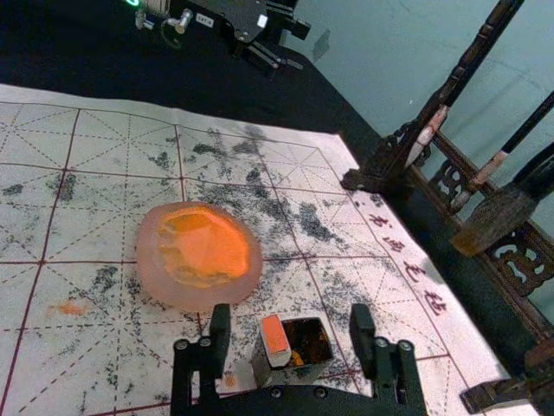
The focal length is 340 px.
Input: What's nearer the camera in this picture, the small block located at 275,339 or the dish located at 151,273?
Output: It looks like the small block is nearer.
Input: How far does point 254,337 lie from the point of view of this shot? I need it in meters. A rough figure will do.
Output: The depth is 0.23 m.
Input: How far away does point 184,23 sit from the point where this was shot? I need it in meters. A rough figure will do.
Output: Estimated at 0.33 m.
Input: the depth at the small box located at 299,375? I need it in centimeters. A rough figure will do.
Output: Looks like 19 cm.
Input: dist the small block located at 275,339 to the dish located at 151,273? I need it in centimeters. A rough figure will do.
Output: I get 10 cm.
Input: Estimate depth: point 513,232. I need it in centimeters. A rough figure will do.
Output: It's about 27 cm away.
